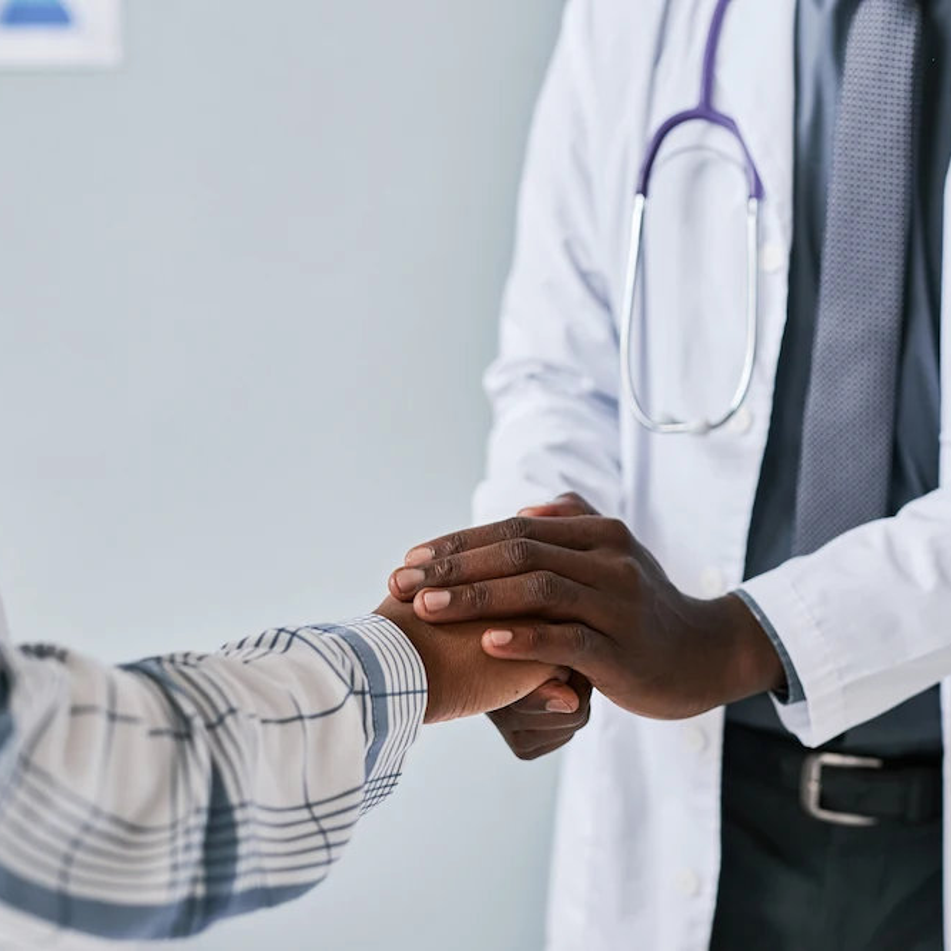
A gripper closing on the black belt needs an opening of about 4 cm.
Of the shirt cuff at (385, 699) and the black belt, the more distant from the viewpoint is the black belt.
